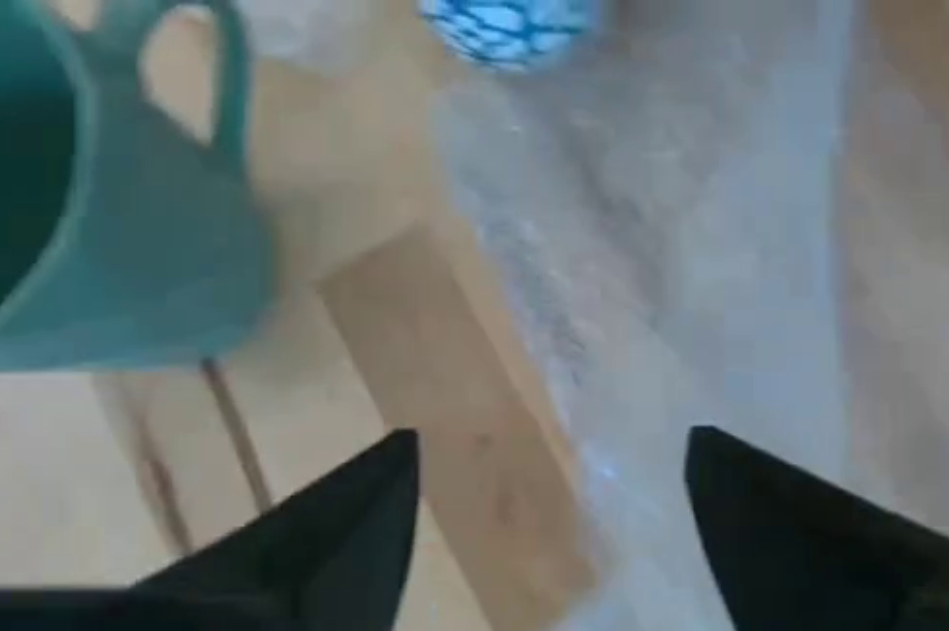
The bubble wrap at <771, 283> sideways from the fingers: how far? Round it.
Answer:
7 centimeters right
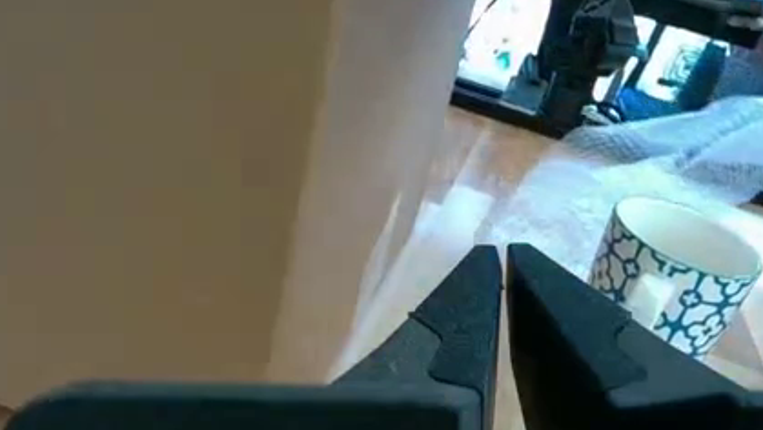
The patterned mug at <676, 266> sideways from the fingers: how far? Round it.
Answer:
10 centimeters right
